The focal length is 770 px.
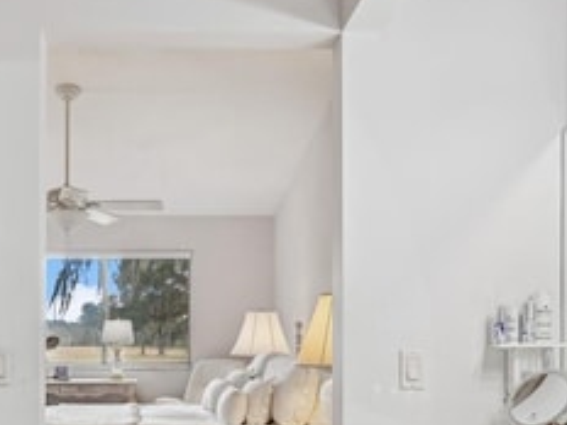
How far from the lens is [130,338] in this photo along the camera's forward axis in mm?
7322

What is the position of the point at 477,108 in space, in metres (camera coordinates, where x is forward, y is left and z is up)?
(2.55, -0.57, 0.30)

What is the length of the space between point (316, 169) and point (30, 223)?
3.59m

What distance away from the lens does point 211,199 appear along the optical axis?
23.2 ft

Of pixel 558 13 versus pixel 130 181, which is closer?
pixel 558 13

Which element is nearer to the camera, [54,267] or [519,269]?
[519,269]

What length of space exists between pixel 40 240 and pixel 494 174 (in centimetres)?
140

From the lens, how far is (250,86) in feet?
15.5

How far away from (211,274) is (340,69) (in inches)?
206

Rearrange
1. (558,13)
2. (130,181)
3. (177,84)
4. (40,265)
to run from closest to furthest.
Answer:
(40,265) < (558,13) < (177,84) < (130,181)

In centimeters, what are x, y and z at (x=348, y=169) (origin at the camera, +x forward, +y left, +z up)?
(245, -18, 12)

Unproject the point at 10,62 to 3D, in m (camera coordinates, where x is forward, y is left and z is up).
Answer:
(2.31, 0.83, 0.45)

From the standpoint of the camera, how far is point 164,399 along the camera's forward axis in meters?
6.98

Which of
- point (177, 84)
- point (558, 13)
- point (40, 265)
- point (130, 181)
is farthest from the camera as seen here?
point (130, 181)

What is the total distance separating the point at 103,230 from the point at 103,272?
1.36 ft

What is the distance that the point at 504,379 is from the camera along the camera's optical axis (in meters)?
2.44

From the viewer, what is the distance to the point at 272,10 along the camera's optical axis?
8.10 ft

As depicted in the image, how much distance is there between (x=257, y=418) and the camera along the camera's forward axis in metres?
4.48

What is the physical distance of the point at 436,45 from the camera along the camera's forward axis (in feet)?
8.40

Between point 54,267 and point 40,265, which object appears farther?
point 54,267

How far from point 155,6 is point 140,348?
5.47 metres

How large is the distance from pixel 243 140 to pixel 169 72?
1.38m

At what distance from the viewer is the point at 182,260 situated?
756 cm
